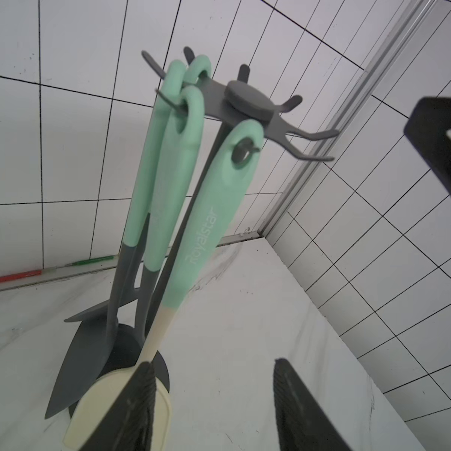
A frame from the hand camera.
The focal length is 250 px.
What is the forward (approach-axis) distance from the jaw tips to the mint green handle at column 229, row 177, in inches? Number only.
1.7

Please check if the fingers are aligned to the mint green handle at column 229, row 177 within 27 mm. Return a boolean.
False

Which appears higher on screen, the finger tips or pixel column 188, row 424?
The finger tips

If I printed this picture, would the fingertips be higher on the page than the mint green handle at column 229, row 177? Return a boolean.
False

